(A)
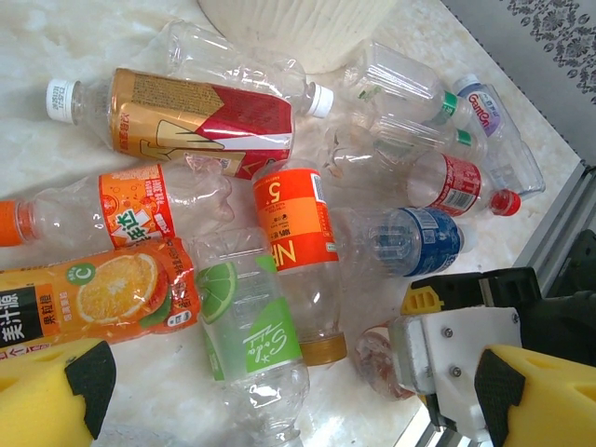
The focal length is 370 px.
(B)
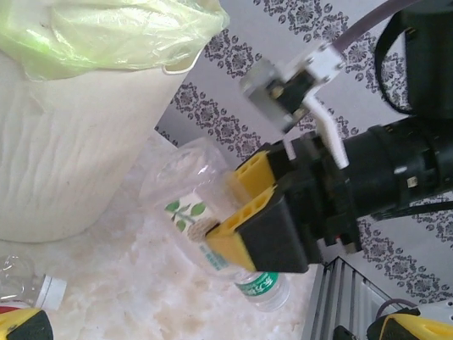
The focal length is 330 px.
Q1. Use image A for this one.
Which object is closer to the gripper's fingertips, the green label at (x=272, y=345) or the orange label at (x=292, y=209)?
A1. green label

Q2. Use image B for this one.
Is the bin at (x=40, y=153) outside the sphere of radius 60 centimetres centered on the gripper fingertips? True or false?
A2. False.

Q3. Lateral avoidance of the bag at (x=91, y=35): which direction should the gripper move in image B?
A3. right

